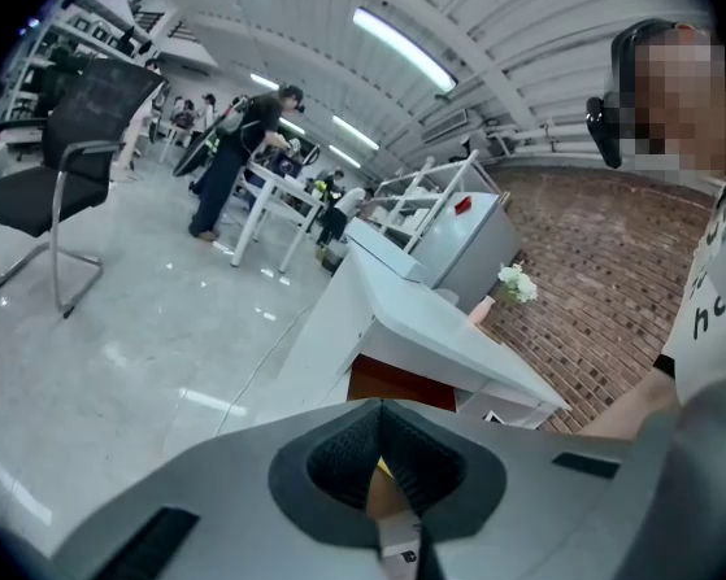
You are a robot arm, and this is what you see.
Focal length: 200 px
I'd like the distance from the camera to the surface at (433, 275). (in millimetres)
1358 millimetres
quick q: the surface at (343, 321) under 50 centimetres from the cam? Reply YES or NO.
YES
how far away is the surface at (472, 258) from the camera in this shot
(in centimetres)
128.9 centimetres
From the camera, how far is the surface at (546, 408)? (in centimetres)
55.4 centimetres
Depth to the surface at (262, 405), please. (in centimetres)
70.7 centimetres
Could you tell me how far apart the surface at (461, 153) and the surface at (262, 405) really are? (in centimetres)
353.4 centimetres
